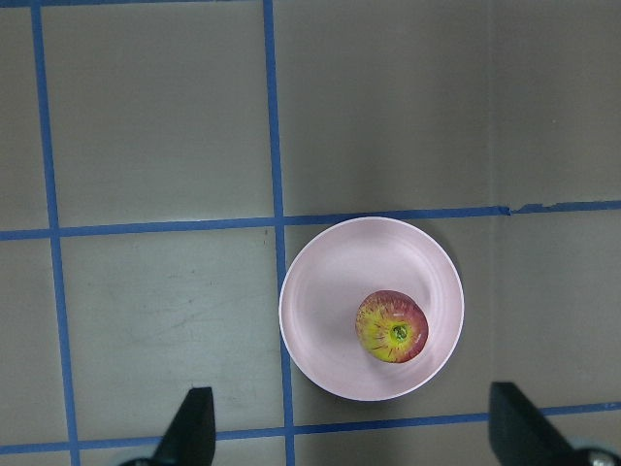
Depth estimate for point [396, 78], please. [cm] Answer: Approximately 48.9 cm.
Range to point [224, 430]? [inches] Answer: Approximately 20.1 in.
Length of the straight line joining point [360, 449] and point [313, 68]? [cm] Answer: Approximately 43.4 cm.
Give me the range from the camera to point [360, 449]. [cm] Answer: Approximately 52.0 cm.
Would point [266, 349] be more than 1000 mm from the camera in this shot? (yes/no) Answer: No.
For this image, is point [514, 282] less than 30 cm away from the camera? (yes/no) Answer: No.
